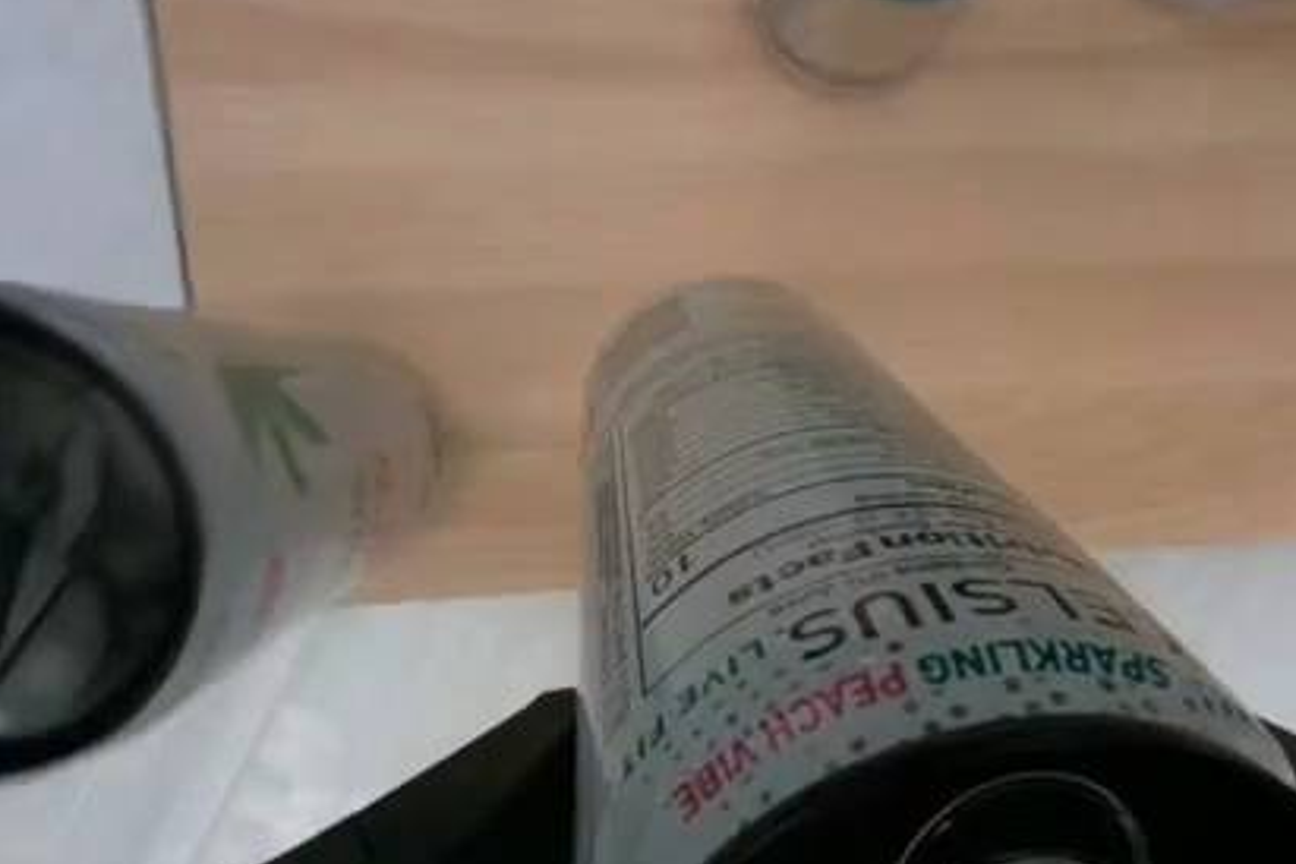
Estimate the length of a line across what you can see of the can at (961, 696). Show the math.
Physical size ≈ 5.4 cm
Edges: (581, 696), (1234, 696)
Size in pixels = 1234 - 581 = 653 px
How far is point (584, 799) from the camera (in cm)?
8.5
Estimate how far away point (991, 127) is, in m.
0.270
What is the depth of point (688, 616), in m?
0.087
